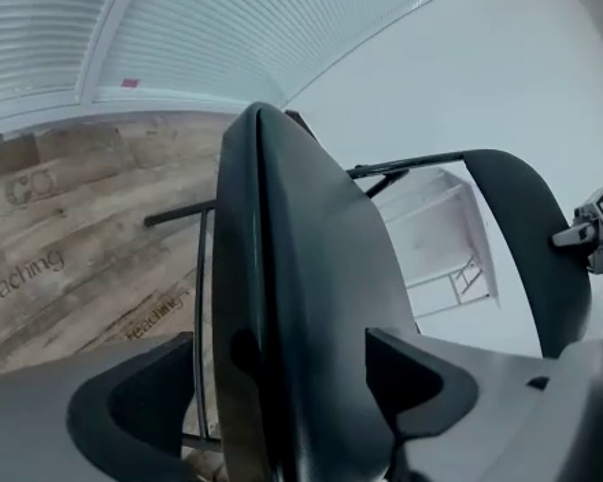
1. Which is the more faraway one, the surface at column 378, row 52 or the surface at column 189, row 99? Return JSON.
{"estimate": "surface at column 378, row 52"}
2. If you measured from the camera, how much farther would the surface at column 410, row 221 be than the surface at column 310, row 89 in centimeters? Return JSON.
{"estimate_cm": 35.1}
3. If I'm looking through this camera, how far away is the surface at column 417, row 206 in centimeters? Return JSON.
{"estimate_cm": 104.2}
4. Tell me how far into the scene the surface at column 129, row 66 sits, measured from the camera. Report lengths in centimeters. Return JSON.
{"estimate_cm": 33.1}
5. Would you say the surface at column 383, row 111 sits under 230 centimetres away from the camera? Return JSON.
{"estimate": true}
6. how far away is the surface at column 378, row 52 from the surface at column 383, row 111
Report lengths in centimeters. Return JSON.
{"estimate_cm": 38.9}
